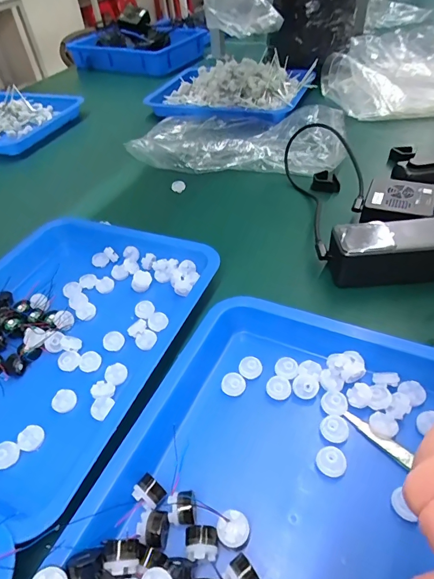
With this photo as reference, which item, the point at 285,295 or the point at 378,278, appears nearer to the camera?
the point at 378,278

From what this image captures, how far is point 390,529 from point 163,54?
1091 mm

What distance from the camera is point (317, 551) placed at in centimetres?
26.0

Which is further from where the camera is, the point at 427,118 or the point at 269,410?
the point at 427,118

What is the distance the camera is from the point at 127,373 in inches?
14.53

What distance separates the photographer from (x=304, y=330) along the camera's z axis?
0.37 metres

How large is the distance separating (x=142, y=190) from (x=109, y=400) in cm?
36.4

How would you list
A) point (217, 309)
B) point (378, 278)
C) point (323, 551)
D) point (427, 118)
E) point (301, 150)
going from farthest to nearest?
1. point (427, 118)
2. point (301, 150)
3. point (378, 278)
4. point (217, 309)
5. point (323, 551)

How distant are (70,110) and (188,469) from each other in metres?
0.83

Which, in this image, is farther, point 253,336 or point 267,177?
point 267,177

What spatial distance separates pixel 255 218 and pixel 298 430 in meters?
0.33

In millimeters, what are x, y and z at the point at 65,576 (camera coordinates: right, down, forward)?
(-90, 169, 229)

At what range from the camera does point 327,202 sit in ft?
1.86

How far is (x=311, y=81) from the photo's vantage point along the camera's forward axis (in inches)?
31.97

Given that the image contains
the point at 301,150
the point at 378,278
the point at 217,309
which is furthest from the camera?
the point at 301,150

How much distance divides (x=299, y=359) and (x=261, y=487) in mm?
123

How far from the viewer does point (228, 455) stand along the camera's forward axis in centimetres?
31.5

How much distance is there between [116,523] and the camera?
0.26m

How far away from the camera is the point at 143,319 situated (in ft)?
1.35

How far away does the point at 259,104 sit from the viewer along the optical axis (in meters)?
0.74

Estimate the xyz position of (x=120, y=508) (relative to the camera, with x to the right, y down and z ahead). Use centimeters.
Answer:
(-6.7, 15.1, 27.0)

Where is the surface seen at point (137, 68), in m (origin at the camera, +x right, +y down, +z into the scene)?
(-0.214, -0.593, 1.048)

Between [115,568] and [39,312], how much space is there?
0.28m
